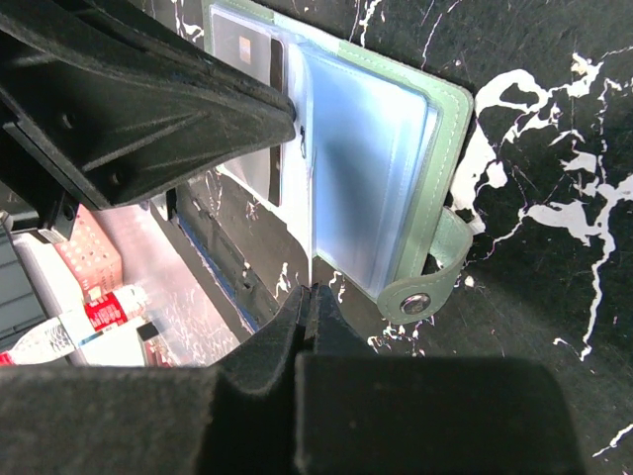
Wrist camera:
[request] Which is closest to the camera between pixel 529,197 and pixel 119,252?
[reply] The closer one is pixel 529,197.
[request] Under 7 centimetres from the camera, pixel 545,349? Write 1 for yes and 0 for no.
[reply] 0
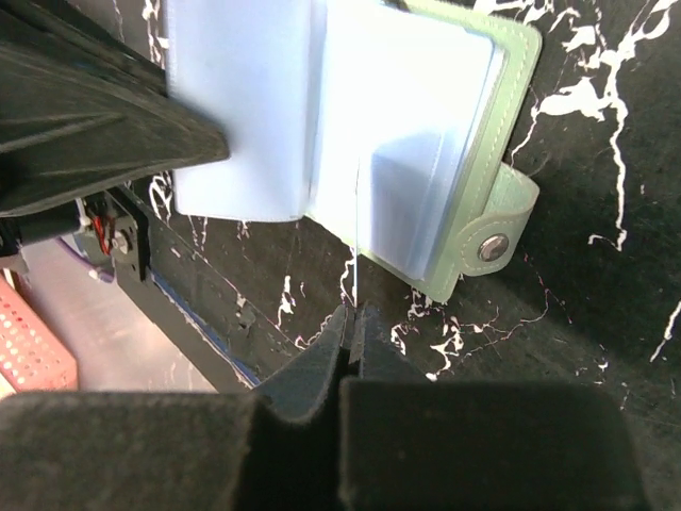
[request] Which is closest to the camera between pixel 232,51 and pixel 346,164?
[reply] The closer one is pixel 232,51.
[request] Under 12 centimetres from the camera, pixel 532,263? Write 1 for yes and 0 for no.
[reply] 0
